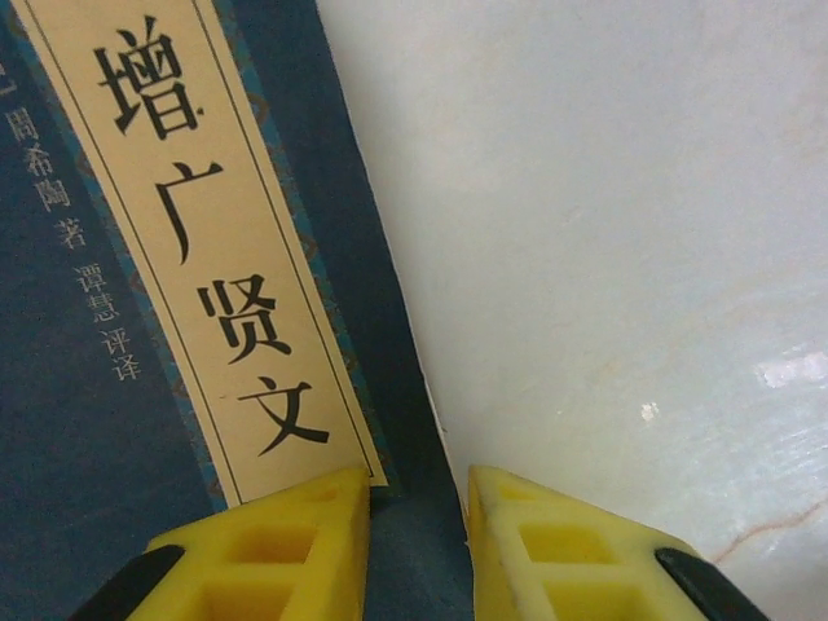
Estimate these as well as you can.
Using the gripper's own axes, the move from the fingertips to the cover near (196, 259) is 34 mm left, 45 mm up and 3 mm forward.
